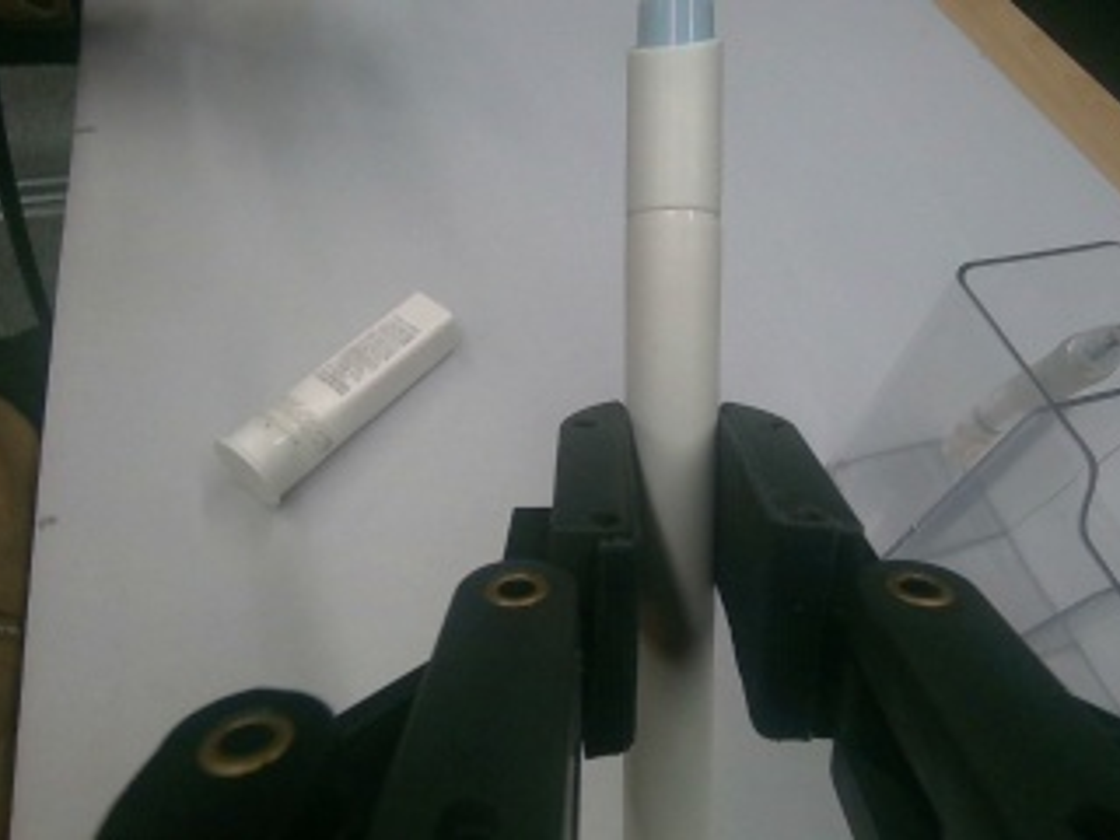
Input: Estimate the short white tube's real width, not how big it looks in the image.
Output: 0.023 m
Input: Figure out whether the short white tube or the long cream pen-like stick is nearer the camera.
a: the short white tube
b: the long cream pen-like stick
Output: b
Input: In the real world, how long is the short white tube?
a: 0.384 m
b: 0.234 m
c: 0.143 m
d: 0.088 m
Output: d
